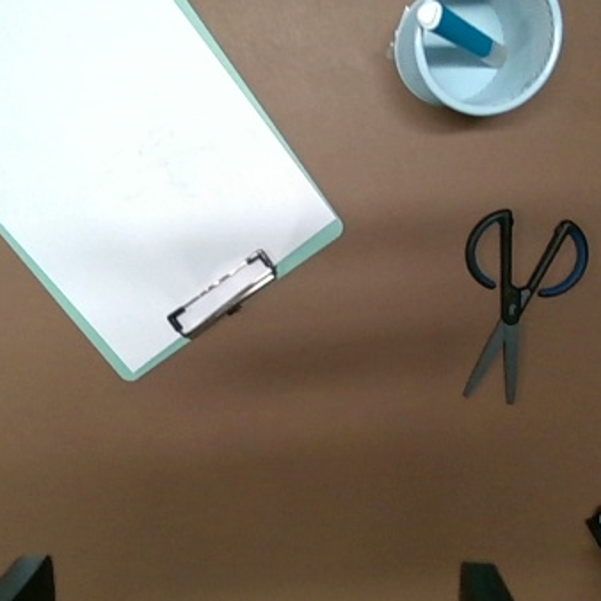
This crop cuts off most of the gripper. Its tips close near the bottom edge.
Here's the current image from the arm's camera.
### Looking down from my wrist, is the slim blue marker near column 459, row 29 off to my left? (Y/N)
N

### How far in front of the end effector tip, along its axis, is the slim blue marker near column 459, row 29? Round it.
28 cm

